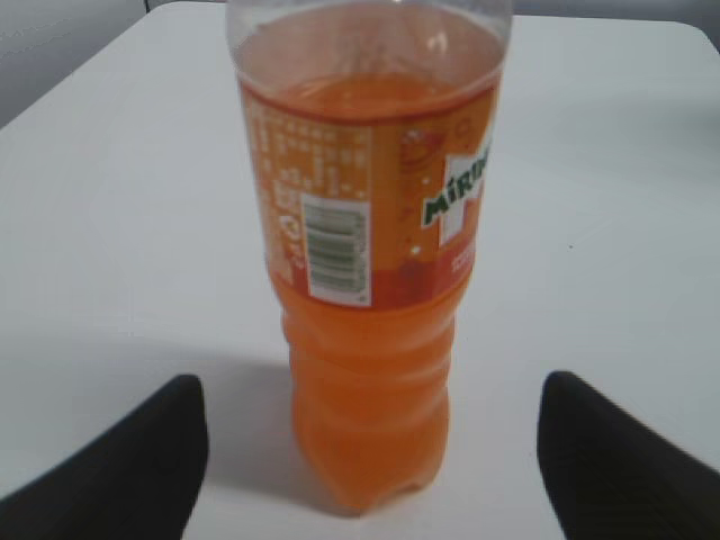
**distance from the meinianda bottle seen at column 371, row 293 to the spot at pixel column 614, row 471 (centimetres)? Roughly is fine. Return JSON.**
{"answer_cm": 7}

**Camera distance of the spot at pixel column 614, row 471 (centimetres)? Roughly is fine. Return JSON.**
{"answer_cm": 9}

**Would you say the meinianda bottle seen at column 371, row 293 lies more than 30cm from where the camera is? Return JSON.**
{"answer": false}

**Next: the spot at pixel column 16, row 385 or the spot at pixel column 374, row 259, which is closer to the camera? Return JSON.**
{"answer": "spot at pixel column 374, row 259"}

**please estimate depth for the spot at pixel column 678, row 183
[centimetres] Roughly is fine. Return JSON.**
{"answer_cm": 35}

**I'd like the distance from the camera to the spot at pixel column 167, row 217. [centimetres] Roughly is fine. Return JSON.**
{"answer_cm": 34}

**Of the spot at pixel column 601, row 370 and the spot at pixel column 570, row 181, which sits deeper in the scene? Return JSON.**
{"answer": "spot at pixel column 570, row 181"}

